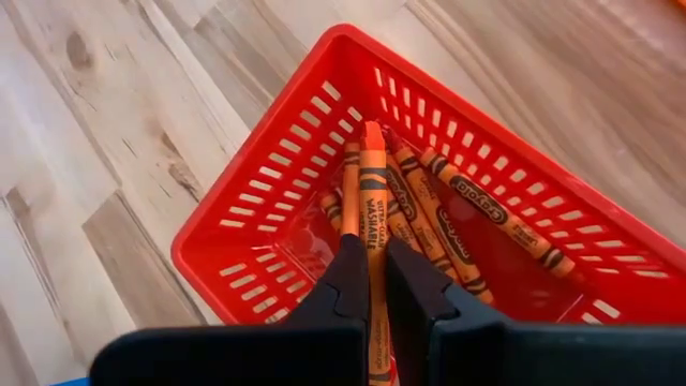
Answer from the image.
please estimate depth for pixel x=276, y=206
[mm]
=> Approx. 162 mm.
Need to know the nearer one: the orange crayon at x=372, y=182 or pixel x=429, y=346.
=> Pixel x=429, y=346.
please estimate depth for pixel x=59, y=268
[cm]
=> Approx. 22.9 cm.
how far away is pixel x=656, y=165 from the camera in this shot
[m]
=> Approx. 0.142 m.
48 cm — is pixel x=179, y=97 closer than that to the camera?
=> Yep.
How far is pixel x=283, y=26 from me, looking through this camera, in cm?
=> Approx. 19.5 cm.
